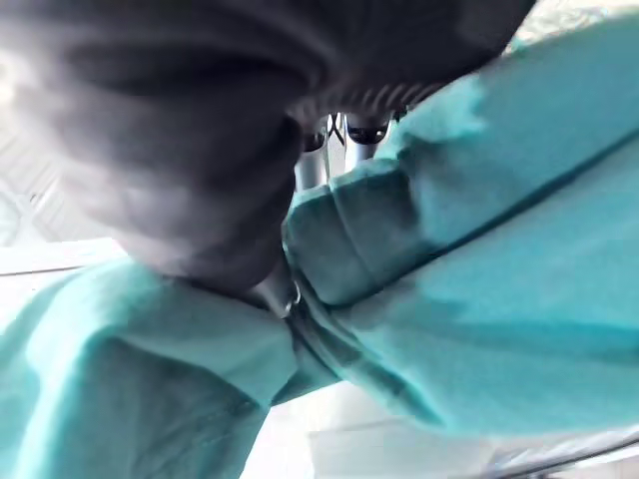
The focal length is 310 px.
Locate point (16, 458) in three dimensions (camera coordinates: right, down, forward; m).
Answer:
(-0.083, 0.059, 0.089)

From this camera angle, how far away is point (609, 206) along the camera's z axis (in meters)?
0.071

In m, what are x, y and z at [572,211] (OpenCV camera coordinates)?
(0.062, -0.010, 0.073)

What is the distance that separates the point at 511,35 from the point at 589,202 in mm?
41

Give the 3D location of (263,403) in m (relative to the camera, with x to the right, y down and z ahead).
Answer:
(-0.013, 0.046, 0.098)

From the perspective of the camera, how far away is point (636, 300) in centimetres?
7.5

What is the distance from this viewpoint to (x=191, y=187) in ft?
0.197

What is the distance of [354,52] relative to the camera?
62mm

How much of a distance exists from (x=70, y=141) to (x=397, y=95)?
71mm

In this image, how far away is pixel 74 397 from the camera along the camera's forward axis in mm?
79

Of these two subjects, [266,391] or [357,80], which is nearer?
[357,80]

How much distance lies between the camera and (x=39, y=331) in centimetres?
10.0

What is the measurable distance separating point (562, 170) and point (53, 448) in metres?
0.140

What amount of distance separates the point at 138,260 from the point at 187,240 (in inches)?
0.72

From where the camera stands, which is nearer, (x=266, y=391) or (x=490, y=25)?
(x=490, y=25)

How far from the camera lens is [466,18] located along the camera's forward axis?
6.1cm

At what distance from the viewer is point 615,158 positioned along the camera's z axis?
0.070m

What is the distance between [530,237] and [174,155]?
3.19 inches

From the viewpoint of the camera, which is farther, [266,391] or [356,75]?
[266,391]

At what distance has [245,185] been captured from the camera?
0.215 ft

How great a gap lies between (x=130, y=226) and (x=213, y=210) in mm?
21
